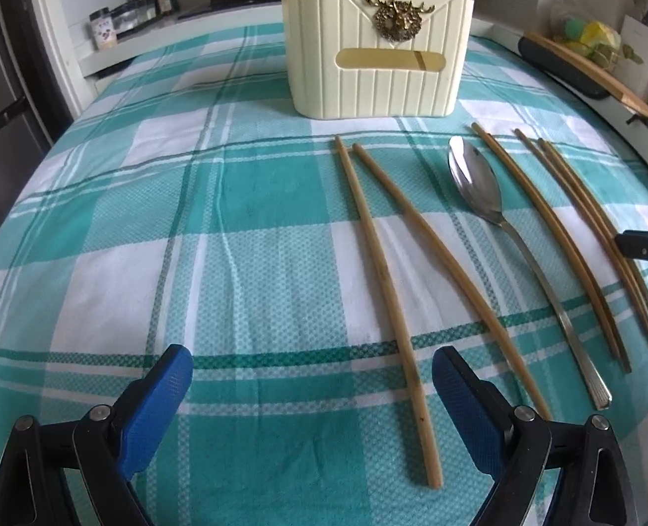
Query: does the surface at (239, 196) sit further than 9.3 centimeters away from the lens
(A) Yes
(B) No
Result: (A)
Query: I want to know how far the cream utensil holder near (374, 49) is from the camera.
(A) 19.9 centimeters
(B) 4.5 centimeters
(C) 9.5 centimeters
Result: (A)
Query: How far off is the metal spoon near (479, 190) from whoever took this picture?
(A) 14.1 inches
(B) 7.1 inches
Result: (B)
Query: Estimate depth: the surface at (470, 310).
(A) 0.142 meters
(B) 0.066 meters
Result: (A)
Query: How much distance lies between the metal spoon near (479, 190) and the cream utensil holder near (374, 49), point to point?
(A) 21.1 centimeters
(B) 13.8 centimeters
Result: (B)
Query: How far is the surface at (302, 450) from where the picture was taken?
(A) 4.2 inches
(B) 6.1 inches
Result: (A)
